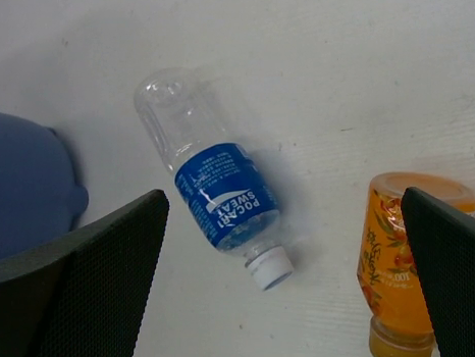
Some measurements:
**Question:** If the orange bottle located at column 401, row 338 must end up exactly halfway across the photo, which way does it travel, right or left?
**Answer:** left

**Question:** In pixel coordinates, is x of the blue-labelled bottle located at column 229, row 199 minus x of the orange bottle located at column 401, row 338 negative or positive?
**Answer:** negative

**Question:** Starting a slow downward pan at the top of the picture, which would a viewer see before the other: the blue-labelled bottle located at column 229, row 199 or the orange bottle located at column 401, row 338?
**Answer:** the blue-labelled bottle

